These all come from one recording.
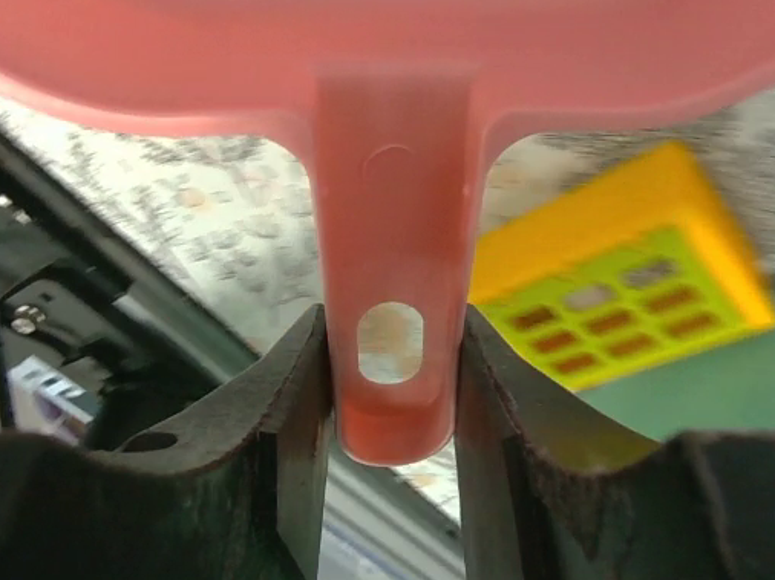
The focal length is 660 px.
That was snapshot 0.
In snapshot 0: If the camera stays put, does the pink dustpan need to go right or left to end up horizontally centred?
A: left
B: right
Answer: B: right
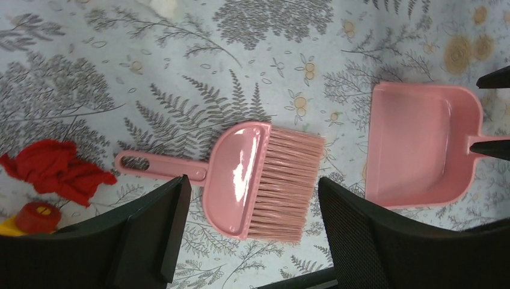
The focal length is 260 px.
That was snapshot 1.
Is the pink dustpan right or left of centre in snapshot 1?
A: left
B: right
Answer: B: right
